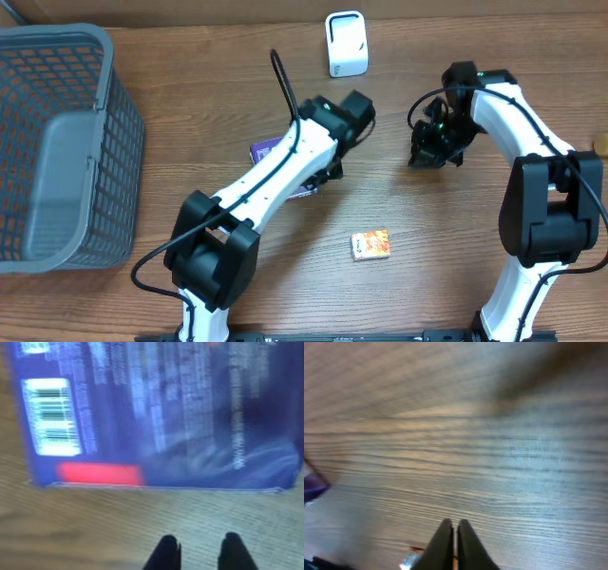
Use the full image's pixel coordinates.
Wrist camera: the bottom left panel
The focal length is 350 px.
Input: length the barcode located at (52,414) please
Output: 32mm.
Input: Report the depth value at the purple packet located at (168,353).
Output: 120mm.
Input: Please tell me the depth of the barcode located at (52,414) as seen from the camera.
Output: 140mm.
